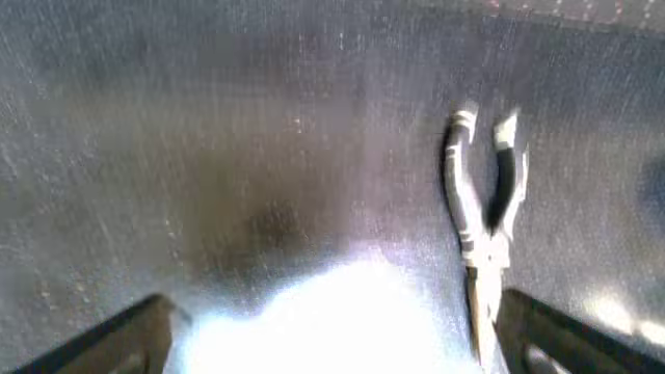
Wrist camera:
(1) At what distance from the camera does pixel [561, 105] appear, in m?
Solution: Approx. 0.262 m
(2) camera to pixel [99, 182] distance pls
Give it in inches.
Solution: Approx. 8.0 in
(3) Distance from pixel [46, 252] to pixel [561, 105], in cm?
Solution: Approx. 36.8 cm
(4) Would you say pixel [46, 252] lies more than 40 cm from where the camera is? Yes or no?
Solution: No
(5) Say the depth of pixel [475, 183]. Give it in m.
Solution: Approx. 0.241 m
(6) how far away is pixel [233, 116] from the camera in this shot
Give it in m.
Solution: Approx. 0.222 m
